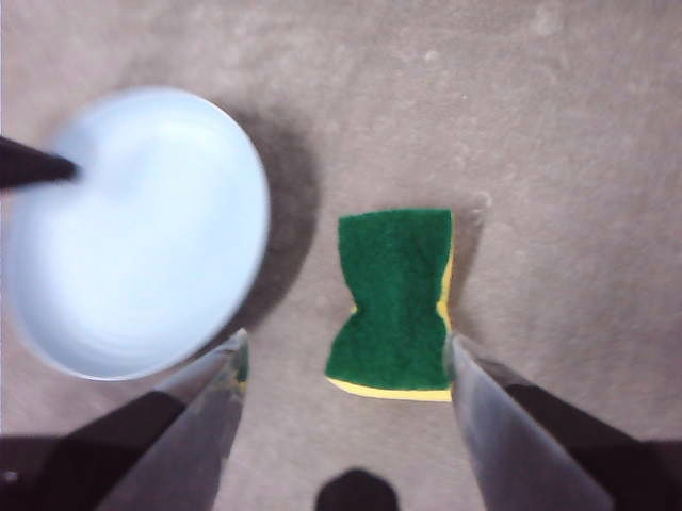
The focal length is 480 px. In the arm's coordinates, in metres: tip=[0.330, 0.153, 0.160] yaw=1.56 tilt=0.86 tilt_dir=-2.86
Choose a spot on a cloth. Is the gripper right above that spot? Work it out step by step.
Cloth: at (394, 300)
Going straight down, the gripper lands at: (435, 415)
Gap right in the image ≈ -0.012 m
Gap up in the image ≈ 0.055 m
Image right, in the arm's axes = (cos(yaw), sin(yaw)) = (cos(1.56), sin(1.56)) = (0.011, 1.000)
Image up, in the arm's axes = (-sin(yaw), cos(yaw)) = (-1.000, 0.011)
Move = gap right · image right + gap up · image up = -0.012 · (0.011, 1.000) + 0.055 · (-1.000, 0.011) = (-0.055, -0.011) m
New position = tip + move = (0.330, 0.153) + (-0.055, -0.011) = (0.275, 0.142) m
Distance to move = √((-0.055)² + (-0.011)²) = 0.056 m
Lined up (within 0.02 m)? 0.056 ≥ 0.02, so no
